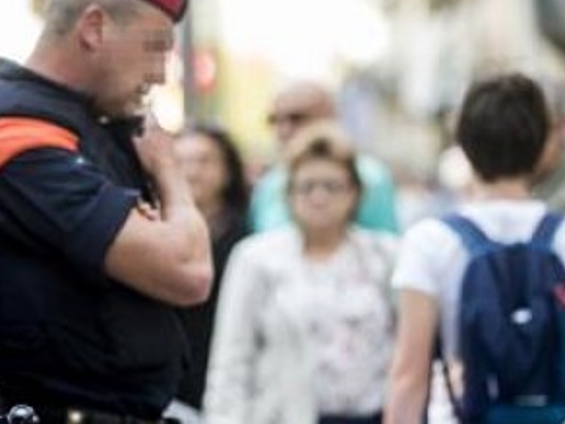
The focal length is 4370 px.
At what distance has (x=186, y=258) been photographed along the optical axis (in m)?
8.94

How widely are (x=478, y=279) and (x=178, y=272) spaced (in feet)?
5.07

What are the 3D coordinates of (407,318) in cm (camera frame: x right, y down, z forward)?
(30, 26, 1060)

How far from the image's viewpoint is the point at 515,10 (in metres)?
75.9

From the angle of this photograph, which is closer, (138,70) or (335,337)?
(138,70)

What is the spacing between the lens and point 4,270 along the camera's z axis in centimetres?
901

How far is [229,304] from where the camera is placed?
13.9 meters

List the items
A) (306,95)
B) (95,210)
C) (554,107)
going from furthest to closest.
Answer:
1. (306,95)
2. (554,107)
3. (95,210)

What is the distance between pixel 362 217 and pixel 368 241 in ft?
6.58

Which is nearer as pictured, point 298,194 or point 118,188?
point 118,188

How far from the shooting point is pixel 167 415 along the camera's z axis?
9.48m

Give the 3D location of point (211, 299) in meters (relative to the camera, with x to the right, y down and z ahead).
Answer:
(-0.24, 0.29, 14.79)

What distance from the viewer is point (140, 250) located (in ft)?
29.1

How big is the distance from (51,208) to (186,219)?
0.32 meters

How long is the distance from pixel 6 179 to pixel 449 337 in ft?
6.05

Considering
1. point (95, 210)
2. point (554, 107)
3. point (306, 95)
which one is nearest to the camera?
point (95, 210)

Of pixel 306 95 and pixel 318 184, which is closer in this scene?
pixel 318 184

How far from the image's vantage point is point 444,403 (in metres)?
10.6

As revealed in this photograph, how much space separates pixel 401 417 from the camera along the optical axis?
35.4ft

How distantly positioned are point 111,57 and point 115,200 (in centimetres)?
49

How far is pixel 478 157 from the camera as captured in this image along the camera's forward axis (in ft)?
34.9

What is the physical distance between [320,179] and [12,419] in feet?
23.1

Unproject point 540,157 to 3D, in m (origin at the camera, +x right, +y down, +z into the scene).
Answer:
(0.64, -0.13, 10.80)
